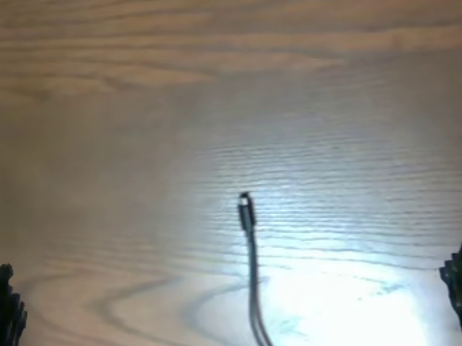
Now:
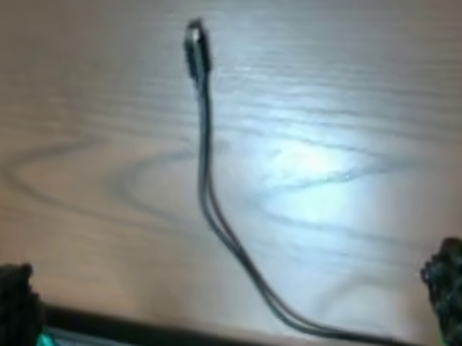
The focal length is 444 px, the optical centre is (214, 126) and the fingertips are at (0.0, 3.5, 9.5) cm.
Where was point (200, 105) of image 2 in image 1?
[248, 248]
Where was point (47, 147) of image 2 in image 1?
[136, 284]
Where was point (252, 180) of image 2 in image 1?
[289, 306]
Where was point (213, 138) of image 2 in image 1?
[258, 273]
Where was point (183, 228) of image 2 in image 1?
out of view
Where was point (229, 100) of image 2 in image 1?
[268, 244]
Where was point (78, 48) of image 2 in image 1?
[166, 211]
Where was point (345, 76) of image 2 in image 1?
[345, 225]
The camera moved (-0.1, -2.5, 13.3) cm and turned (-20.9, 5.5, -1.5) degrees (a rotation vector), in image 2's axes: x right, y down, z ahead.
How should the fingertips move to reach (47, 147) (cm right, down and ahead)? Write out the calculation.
Match in image 1: (136, 284)
Lens distortion: small
With the camera's turn undone = (136, 284) rotated by (20.9, -5.5, 1.5) degrees = (95, 115)
Parallax in x = 95 − 47 = 48 px
Pixels from centre = 95 − 214 = -119 px
Depth = (focal length × move right − pixels from centre × move ahead) / parallax = (444 × (-0.1) − (-119) × 13.3) / 48 = (-44.4 − (-1582.7)) / 48 = 1538.3 / 48 = 32.0 cm
Right of the camera = (x − centre x) × depth / focal length = (47 − 214) × 32.0 / 444 = -12.0 cm
Down from the camera = (y − centre y) × depth / focal length = (147 − 126) × 32.0 / 444 = 1.5 cm
From the fingertips = (right, down, depth) − fingertips = (-12.0, 1.5, 32.0) − (0.0, 3.5, 9.5) = (-12.0, -2.0, 22.5) cm
Would closing now pinch that exact spot? no
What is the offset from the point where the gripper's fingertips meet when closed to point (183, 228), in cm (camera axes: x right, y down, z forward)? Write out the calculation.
Match in image 1: out of view, so can't triangulate
Estimated depth ≈ 32.2 cm
Right of the camera = (x − centre x) × depth / focal length = (183 − 214) × 32.2 / 444 = -2.2 cm
Down from the camera = (y − centre y) × depth / focal length = (228 − 126) × 32.2 / 444 = 7.4 cm
From the fingertips = (right, down, depth) − fingertips = (-2.2, 7.4, 32.2) − (0.0, 3.5, 9.5) = (-2.2, 3.9, 22.7) cm
Would closing now pinch that exact spot? no
